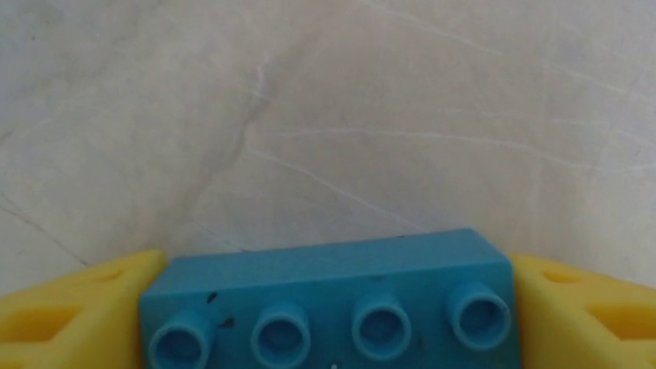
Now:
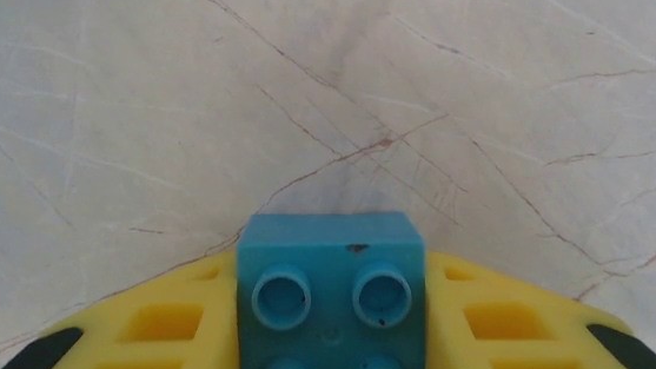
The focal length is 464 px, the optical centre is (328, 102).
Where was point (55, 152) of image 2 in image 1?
out of view
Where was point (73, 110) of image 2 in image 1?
out of view
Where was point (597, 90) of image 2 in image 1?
hidden
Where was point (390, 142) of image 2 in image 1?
hidden
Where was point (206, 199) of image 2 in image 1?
out of view
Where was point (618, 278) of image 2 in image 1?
out of view
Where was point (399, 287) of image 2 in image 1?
on the gripper
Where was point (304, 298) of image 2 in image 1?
moved
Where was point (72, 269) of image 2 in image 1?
out of view
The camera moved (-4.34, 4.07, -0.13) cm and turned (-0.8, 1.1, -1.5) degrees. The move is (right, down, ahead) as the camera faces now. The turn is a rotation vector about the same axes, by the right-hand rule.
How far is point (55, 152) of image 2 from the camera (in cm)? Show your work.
Match in image 1: out of view, so can't triangulate
Depth ~ 9.3 cm
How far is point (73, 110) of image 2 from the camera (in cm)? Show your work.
Match in image 1: out of view, so can't triangulate
Depth ~ 9.3 cm
